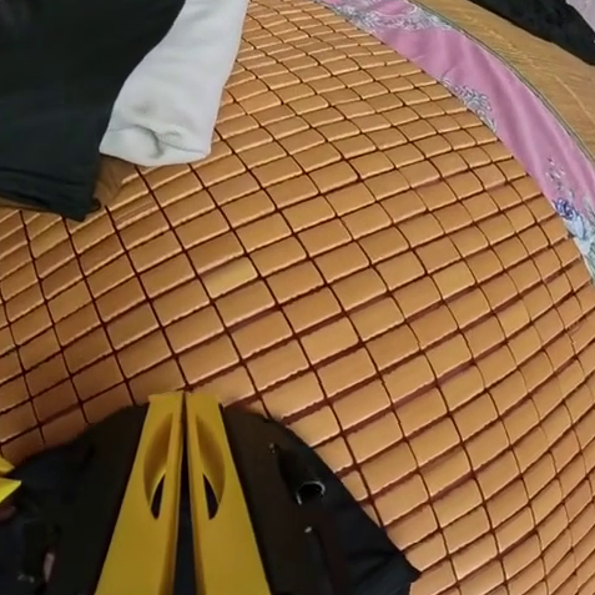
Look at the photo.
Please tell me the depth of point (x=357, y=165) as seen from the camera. 24.7cm.
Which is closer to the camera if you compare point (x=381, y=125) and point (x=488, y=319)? Point (x=488, y=319).
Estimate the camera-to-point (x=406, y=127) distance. 27.5cm.
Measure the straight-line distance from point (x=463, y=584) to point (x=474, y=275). 18.1cm.
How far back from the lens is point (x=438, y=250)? 22.7cm.
